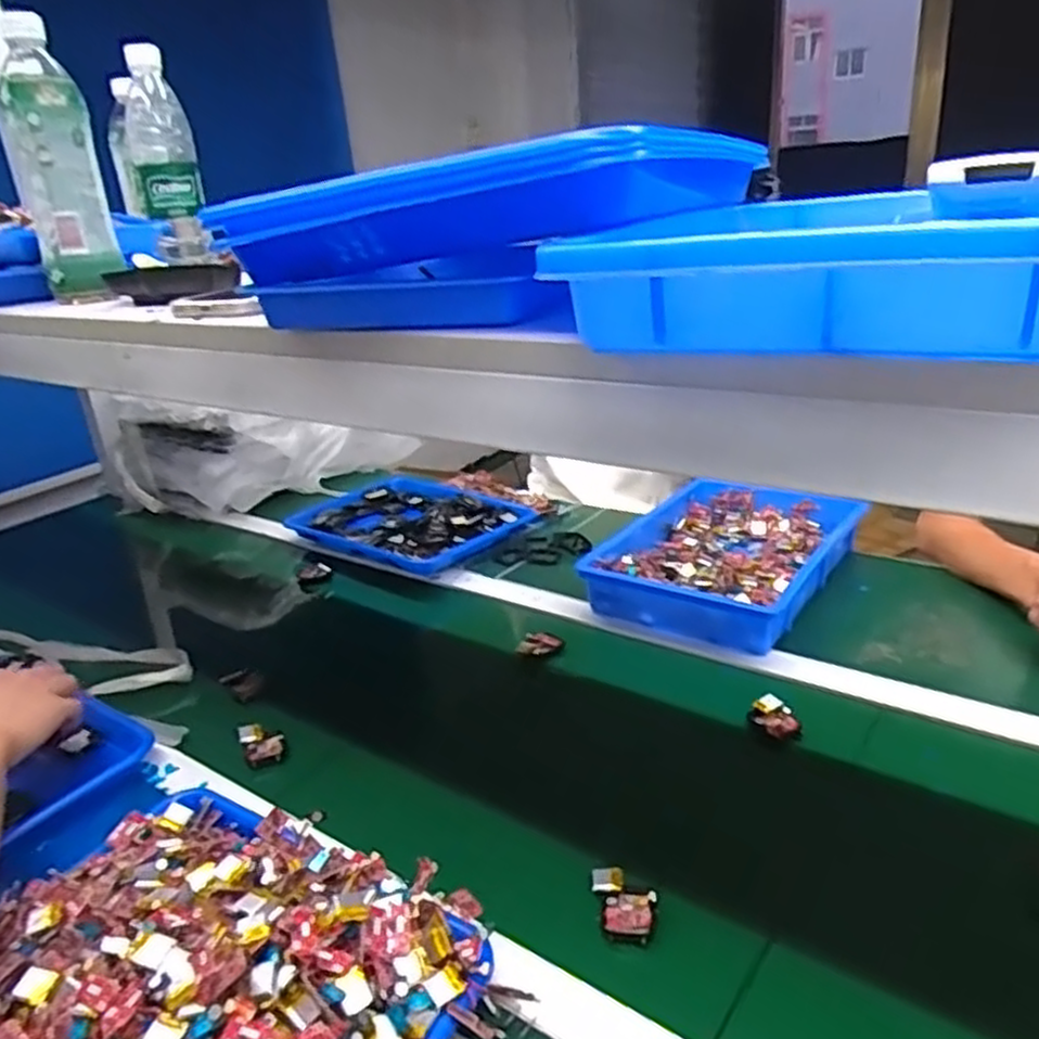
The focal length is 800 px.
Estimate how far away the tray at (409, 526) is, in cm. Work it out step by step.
Edges: (283, 521), (536, 515)
Physical span ≈ 39.3 cm
Span in pixels = √((536 − 283)² + (521 − 515)²) = 253 px
Depth = focal length × physical span ÷ span in pixels = 800 × 39.3 ÷ 253 = 124.3 cm
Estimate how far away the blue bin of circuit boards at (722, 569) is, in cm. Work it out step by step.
Edges: (584, 556), (821, 587)
Physical span ≈ 30.9 cm
Span in pixels = √((821 − 584)² + (587 − 556)²) = 239 px
Depth = focal length × physical span ÷ span in pixels = 800 × 30.9 ÷ 239 = 103.4 cm
